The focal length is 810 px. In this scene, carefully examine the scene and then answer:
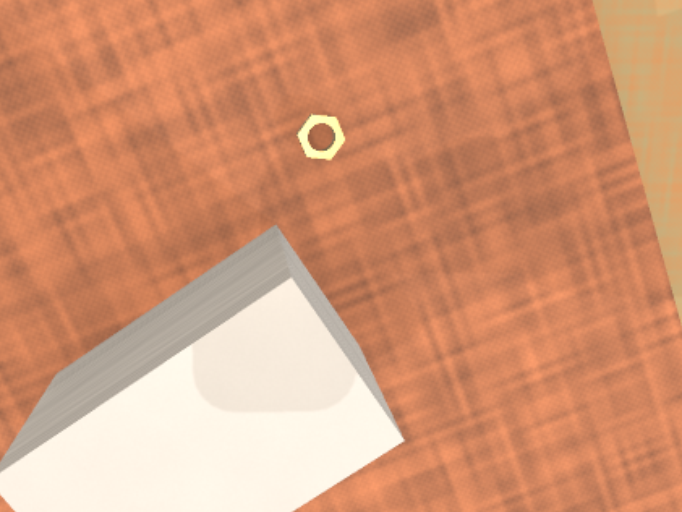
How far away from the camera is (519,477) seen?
0.289 metres

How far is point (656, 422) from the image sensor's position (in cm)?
29.1

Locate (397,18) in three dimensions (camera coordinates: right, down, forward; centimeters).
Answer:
(1.7, -7.2, 25.3)

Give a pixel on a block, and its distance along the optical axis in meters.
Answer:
[198, 423], 0.190 meters

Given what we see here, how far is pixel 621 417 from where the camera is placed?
0.289 meters

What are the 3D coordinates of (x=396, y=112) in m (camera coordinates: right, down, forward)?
(0.017, -0.045, 0.258)

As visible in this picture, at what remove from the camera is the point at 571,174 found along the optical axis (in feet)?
0.883

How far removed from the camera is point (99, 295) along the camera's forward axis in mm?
258

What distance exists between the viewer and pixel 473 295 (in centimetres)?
27.3

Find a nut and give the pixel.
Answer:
[331, 146]

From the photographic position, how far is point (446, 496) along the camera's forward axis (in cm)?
28.7

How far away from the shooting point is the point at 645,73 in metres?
0.269
